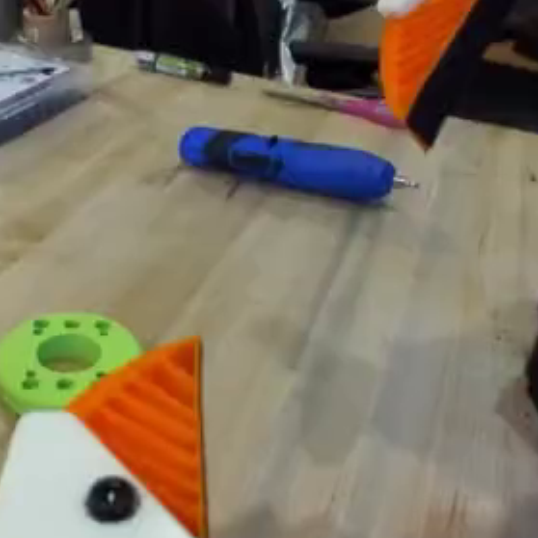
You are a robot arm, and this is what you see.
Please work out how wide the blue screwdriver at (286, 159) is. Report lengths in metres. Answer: 0.044
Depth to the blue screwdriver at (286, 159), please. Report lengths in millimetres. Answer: 654
